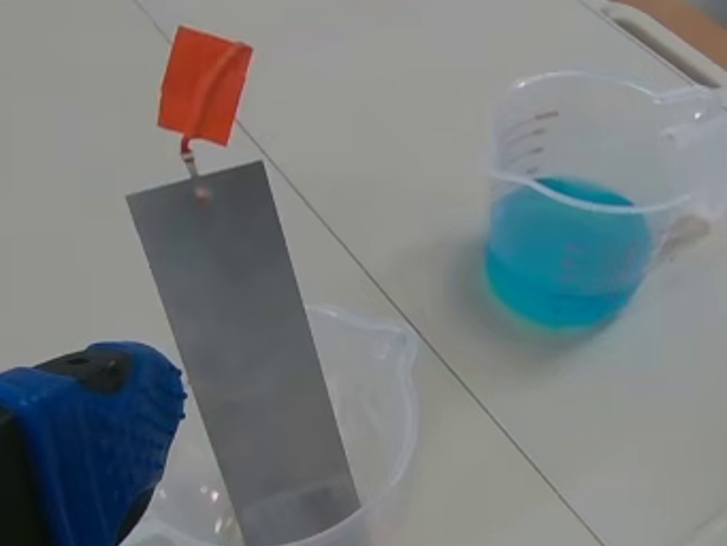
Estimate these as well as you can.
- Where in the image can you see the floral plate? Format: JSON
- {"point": null}
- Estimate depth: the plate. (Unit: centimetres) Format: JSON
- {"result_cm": 28.5}
